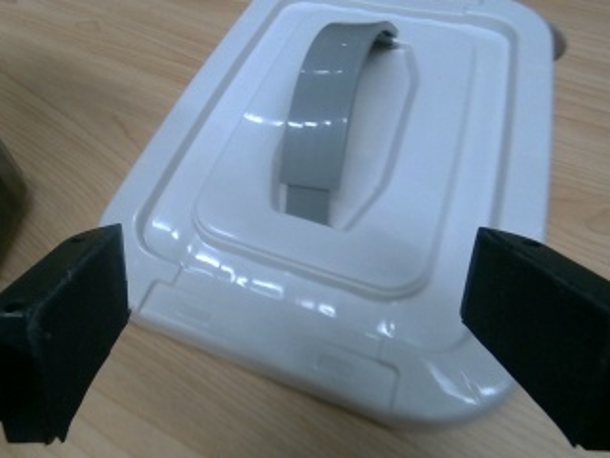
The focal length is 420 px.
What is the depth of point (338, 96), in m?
0.156
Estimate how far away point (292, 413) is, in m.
0.140
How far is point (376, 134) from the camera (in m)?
0.191
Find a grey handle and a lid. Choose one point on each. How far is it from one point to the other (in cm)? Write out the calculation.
Grey handle: pixel (332, 119), depth ≈ 15.6 cm
Lid: pixel (345, 220), depth ≈ 16.8 cm
Difference across the image ≈ 3.8 cm
Depth difference = 16.8 − 15.6 = 1.2 cm
Total distance = √(difference across the image² + depth difference²) = √(3.8² + 1.2²) = 4.0 cm
